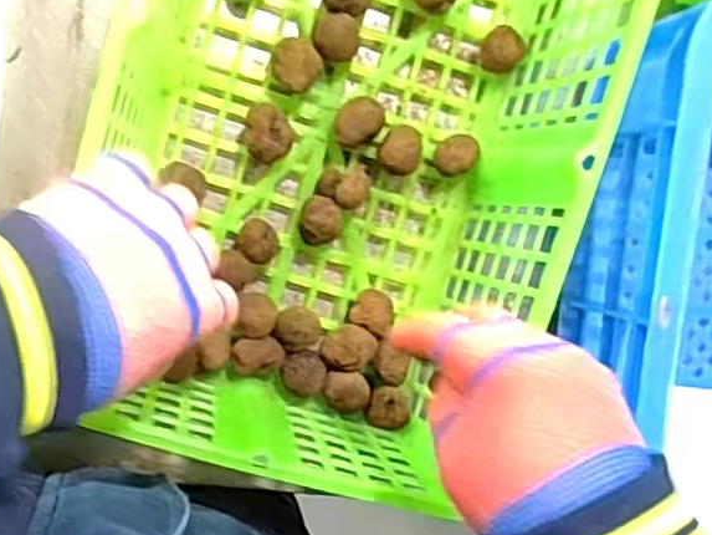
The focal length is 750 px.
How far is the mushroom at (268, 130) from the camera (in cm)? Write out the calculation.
Edge pixels: (250, 107), (282, 158)
Real size: about 3.2 cm
Size in pixels = sqrt((282 - 250)^2 + (158 - 107)^2) = 60 px
Distance = focal length * real size / size in pixels = 750 * 3.2 / 60 = 40.0 cm
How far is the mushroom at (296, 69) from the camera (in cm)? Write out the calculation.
Edge pixels: (296, 37), (296, 94)
Real size: about 3.0 cm
Size in pixels = 94 - 37 = 57 px
Distance = focal length * real size / size in pixels = 750 * 3.0 / 57 = 39.5 cm
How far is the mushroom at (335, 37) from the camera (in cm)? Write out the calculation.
Edge pixels: (335, 12), (335, 64)
Real size: about 2.7 cm
Size in pixels = 64 - 12 = 52 px
Distance = focal length * real size / size in pixels = 750 * 2.7 / 52 = 38.9 cm
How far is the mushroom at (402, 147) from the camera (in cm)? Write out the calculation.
Edge pixels: (400, 124), (400, 175)
Real size: about 2.8 cm
Size in pixels = 175 - 124 = 51 px
Distance = focal length * real size / size in pixels = 750 * 2.8 / 51 = 41.2 cm
